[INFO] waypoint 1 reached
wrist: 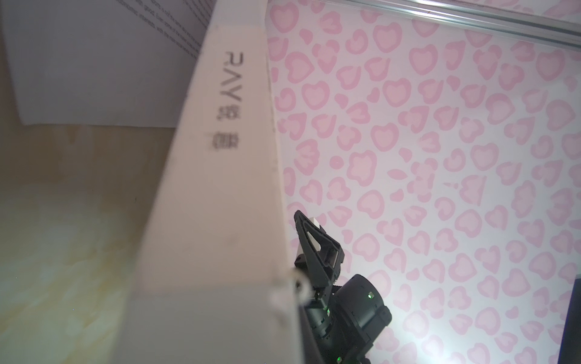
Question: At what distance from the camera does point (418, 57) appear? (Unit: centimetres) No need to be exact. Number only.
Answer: 51

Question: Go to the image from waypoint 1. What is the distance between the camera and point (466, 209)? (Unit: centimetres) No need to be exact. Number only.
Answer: 54

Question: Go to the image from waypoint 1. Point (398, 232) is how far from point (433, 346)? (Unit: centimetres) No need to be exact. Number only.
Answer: 32

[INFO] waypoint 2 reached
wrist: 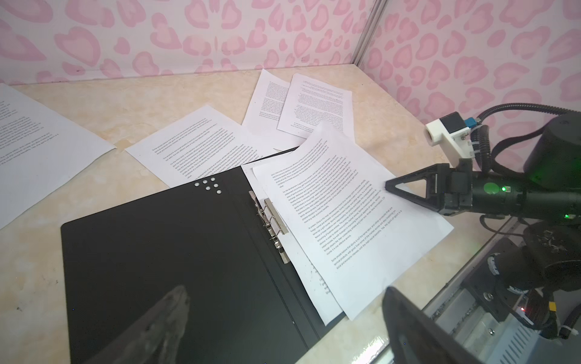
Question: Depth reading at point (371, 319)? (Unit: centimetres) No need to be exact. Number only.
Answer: 31

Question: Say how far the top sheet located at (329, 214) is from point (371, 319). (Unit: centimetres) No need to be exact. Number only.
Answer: 17

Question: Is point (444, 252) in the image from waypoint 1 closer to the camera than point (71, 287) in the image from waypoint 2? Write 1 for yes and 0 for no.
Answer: 0

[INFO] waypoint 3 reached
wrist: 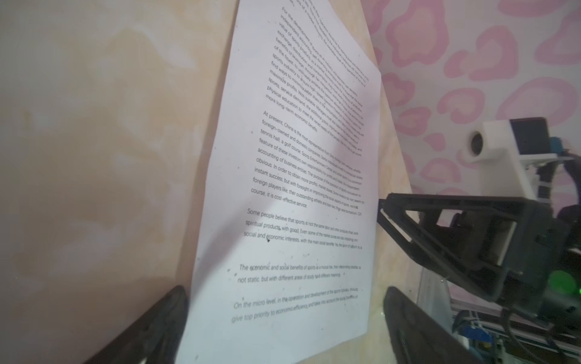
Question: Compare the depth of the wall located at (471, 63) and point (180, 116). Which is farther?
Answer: wall located at (471, 63)

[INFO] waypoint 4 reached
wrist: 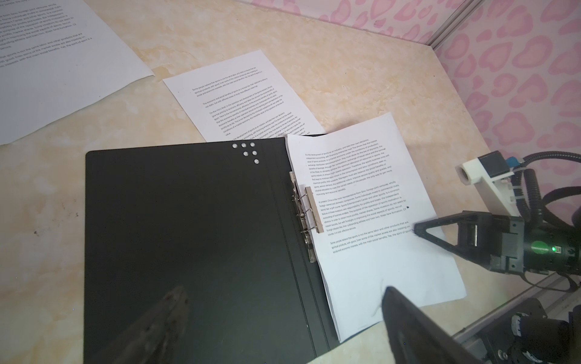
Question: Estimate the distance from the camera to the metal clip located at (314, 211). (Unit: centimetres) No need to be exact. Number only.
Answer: 31

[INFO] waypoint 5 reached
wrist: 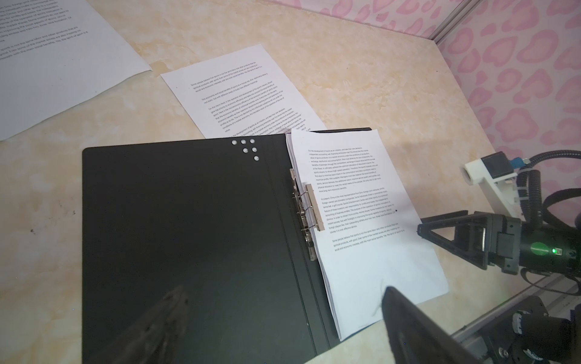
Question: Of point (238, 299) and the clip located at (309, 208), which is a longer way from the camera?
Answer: clip located at (309, 208)

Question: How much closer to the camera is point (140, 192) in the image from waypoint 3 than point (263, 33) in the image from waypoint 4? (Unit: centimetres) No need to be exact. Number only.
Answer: 37

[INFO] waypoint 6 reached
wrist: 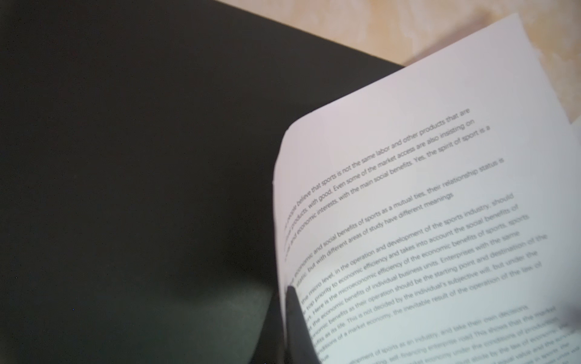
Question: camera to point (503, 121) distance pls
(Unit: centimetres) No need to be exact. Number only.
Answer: 11

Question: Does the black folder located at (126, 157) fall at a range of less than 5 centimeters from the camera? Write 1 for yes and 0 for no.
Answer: 0

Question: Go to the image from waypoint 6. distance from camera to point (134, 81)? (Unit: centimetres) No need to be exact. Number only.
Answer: 9

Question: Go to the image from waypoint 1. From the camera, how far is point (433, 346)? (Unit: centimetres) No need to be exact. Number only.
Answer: 56

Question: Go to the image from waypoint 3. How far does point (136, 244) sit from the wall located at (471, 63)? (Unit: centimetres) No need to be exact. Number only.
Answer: 43

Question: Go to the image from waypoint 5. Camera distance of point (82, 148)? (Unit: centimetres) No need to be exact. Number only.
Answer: 26

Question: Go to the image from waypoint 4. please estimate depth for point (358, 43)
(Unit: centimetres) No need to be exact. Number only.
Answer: 57

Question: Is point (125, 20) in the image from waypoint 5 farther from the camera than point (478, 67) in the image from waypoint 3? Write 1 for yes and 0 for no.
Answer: 1

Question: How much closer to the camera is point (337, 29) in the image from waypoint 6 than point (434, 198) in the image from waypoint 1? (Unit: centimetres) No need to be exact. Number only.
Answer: 43

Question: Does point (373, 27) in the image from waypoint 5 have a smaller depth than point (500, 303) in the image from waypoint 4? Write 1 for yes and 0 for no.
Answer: 0

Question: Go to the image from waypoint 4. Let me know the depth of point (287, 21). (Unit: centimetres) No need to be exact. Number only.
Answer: 50

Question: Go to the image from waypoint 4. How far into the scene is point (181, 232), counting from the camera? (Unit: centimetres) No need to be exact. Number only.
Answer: 26

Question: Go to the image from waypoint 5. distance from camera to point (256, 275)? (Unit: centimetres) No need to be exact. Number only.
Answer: 27

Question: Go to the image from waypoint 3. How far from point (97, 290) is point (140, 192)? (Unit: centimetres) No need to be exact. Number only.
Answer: 3

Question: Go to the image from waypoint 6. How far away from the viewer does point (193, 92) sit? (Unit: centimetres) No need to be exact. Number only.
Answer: 10

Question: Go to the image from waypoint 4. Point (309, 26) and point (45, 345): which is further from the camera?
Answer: point (309, 26)

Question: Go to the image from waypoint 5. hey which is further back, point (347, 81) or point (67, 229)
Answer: point (347, 81)

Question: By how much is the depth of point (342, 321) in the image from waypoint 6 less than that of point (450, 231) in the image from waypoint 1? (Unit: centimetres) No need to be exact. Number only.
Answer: 43

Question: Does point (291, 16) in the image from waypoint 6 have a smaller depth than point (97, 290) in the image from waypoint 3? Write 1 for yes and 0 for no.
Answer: 0

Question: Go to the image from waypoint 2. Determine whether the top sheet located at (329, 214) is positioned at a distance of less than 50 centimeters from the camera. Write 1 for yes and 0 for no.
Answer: 1

